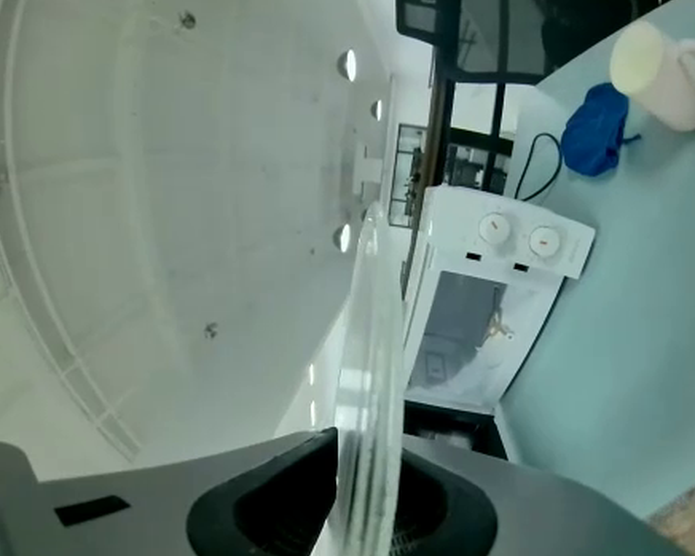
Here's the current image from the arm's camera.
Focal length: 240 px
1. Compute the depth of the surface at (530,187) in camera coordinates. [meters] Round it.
0.48 m
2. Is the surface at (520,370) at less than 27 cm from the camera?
nope
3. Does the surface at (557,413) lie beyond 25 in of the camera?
nope
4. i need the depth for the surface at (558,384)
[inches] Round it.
11 in
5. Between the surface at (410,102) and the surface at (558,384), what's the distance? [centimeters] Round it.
611 cm
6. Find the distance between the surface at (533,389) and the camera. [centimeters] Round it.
34 cm
